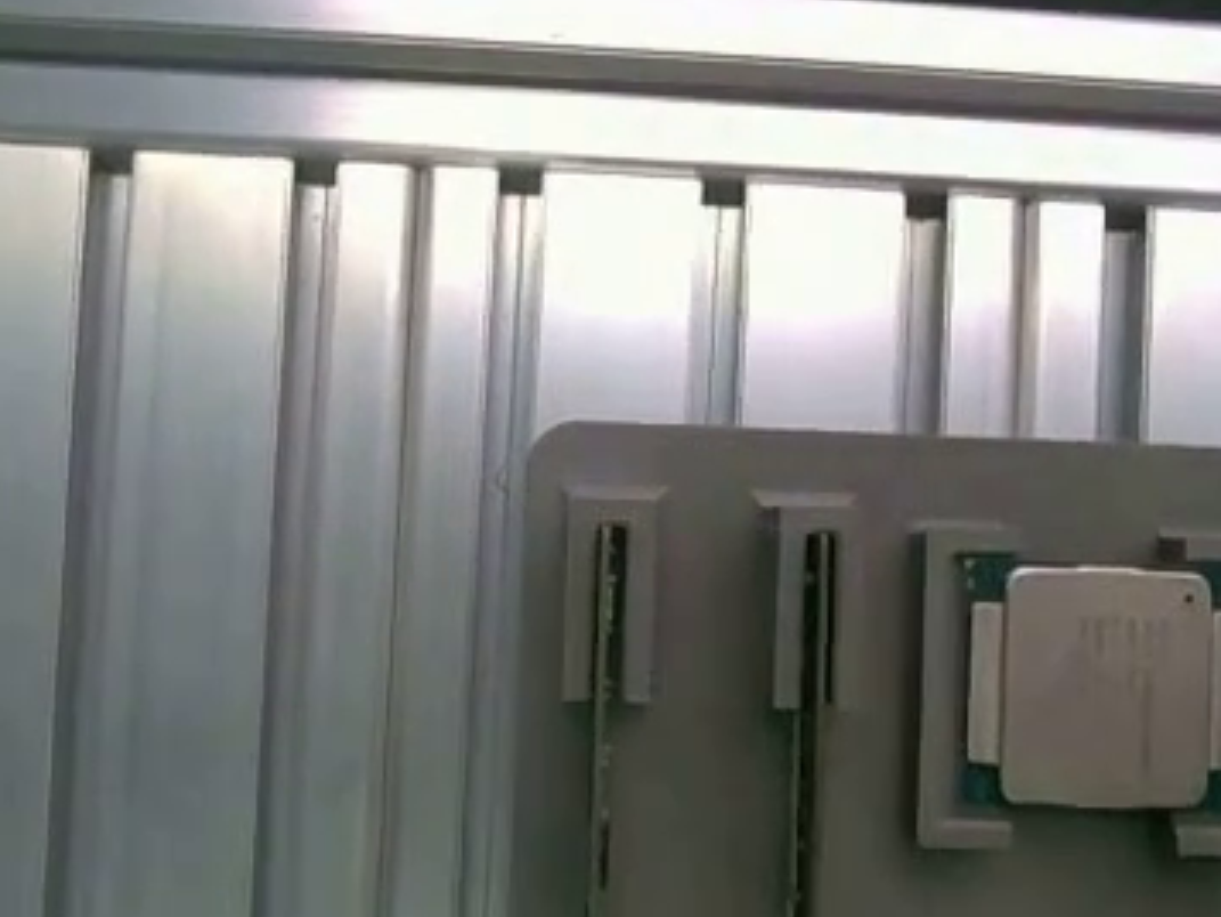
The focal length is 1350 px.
For a two-finger grasp, how wide is the square silver processor?
a. 3.7 centimetres
b. 5.5 centimetres
c. 8.2 centimetres
d. 2.5 centimetres
a
